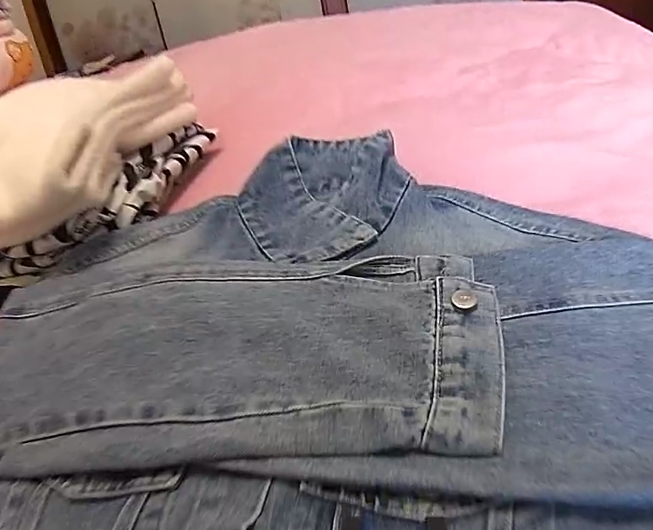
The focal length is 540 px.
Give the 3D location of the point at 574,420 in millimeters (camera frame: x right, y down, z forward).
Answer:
(117, 70, 223)

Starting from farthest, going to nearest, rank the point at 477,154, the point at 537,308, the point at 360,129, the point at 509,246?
1. the point at 360,129
2. the point at 477,154
3. the point at 509,246
4. the point at 537,308

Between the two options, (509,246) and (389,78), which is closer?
(509,246)

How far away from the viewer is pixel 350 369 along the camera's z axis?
0.28 m

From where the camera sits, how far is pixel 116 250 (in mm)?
438

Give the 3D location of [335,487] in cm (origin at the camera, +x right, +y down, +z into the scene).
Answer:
(0.3, 10.0, 22.5)

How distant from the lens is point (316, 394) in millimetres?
271

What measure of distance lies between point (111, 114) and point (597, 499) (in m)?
0.47

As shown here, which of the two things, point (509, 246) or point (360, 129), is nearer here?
point (509, 246)

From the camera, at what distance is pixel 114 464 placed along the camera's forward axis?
0.848 feet

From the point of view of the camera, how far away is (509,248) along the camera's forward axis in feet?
1.13

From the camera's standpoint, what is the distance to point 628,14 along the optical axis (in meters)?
2.07

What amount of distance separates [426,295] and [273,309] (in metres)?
0.09

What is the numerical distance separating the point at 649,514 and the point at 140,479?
0.25m

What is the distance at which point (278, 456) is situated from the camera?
24.4 cm

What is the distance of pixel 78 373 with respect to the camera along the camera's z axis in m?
0.32

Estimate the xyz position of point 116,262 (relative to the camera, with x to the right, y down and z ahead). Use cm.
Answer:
(-17.4, -0.9, 42.2)

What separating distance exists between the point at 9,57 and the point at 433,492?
1410 millimetres

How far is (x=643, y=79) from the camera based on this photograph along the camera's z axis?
612mm

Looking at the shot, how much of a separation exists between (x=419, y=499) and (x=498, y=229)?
214 millimetres

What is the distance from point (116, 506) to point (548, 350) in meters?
0.24

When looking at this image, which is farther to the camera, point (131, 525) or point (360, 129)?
point (360, 129)

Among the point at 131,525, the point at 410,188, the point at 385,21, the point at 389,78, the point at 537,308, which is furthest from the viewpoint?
the point at 385,21
